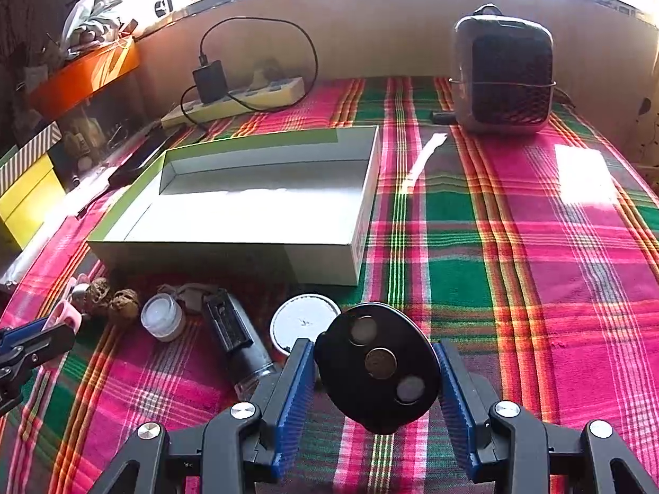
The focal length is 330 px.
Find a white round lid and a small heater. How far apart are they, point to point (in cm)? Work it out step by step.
White round lid: at (306, 315), depth ≈ 14.6 cm
Small heater: at (504, 81), depth ≈ 26.8 cm
Gap across the image ≈ 26.3 cm
Depth gap = 26.8 - 14.6 = 12.2 cm
Total distance = sqrt(gap across the image^2 + depth gap^2) = sqrt(26.3^2 + 12.2^2) = 29.0 cm
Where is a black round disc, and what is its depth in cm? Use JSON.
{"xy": [380, 370], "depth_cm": 10.5}
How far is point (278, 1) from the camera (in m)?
0.404
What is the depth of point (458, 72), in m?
0.283
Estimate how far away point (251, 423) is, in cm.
7.0
